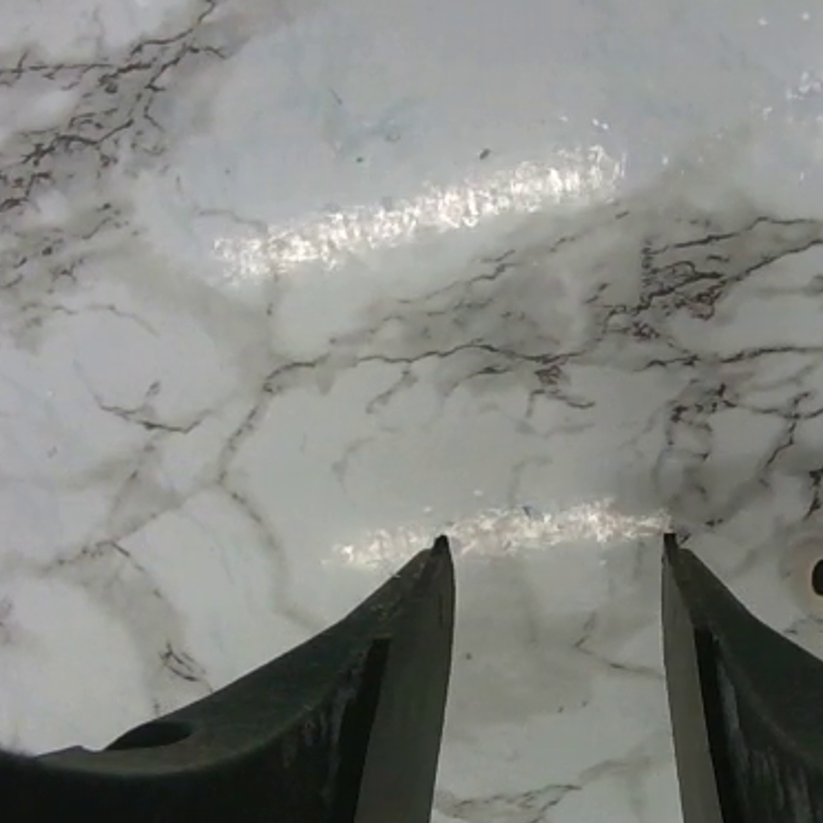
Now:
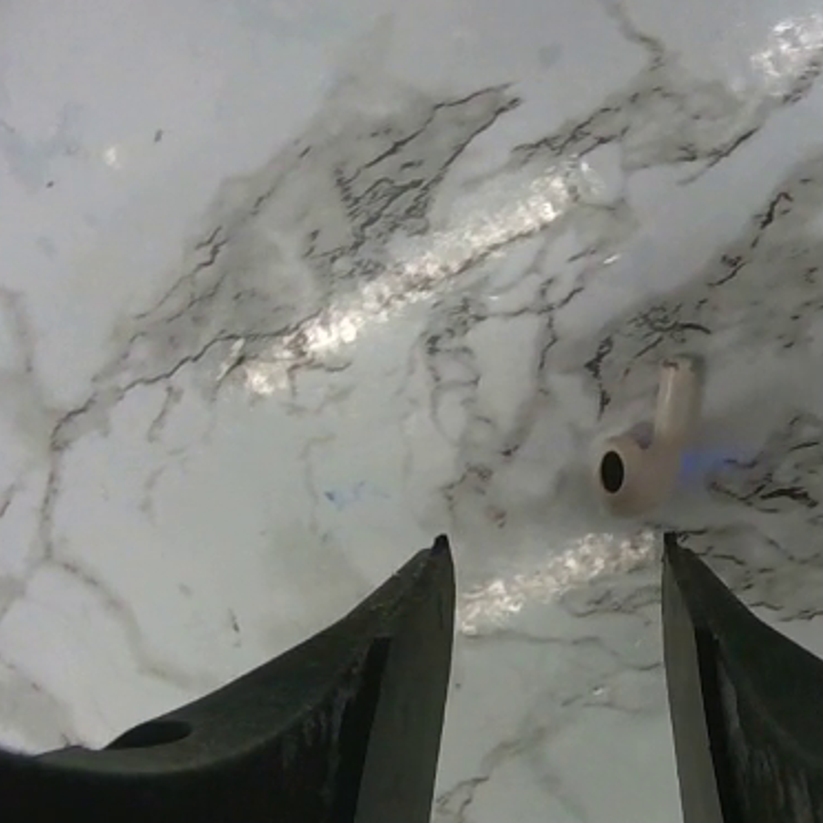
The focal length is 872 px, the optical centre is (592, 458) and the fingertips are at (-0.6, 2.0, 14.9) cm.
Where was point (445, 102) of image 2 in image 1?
[769, 218]
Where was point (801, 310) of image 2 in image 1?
out of view
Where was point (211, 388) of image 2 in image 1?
[448, 384]
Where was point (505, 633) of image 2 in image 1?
[646, 670]
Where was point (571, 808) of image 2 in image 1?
out of view
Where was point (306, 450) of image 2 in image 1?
[520, 465]
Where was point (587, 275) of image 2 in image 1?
out of view
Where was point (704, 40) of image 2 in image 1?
out of view
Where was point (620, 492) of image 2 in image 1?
out of view
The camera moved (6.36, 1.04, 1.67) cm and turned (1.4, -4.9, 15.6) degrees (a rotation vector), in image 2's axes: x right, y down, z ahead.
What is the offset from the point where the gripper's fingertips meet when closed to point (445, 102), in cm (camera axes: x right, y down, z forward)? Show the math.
Same point in image 1: (769, 218)
Lens distortion: small
With the camera's turn undone = (769, 218) rotated by (-1.4, 4.9, -15.6) degrees = (776, 187)
Shift in x = 776 − 445 = 331 px
Pixels from centre = 776 − 592 = 184 px
Depth = (focal length × move right − pixels from centre × move ahead) / shift = (872 × 6.36 − 184 × 1.67) / 331 = (5545.92 − 307.28) / 331 = 5238.64 / 331 = 15.8 cm
Right of the camera = (x − centre x) × depth / focal length = (445 − 592) × 15.8 / 872 = -2.7 cm
Down from the camera = (y − centre y) × depth / focal length = (102 − 458) × 15.8 / 872 = -6.5 cm
Offset = (right, down, depth) − fingertips = (-2.7, -6.5, 15.8) − (-0.6, 2.0, 14.9) = (-2.1, -8.5, 0.9) cm
Between the fingers? no
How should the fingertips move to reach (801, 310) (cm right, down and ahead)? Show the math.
Same point in image 1: out of view, so can't triangulate
Estimated depth ≈ 15.4 cm
Right of the camera = (x − centre x) × depth / focal length = (801 − 592) × 15.4 / 872 = 3.7 cm
Down from the camera = (y − centre y) × depth / focal length = (310 − 458) × 15.4 / 872 = -2.6 cm
Offset = (right, down, depth) − fingertips = (3.7, -2.6, 15.4) − (-0.6, 2.0, 14.9) = (4.3, -4.6, 0.5) cm
Between the fingers? no
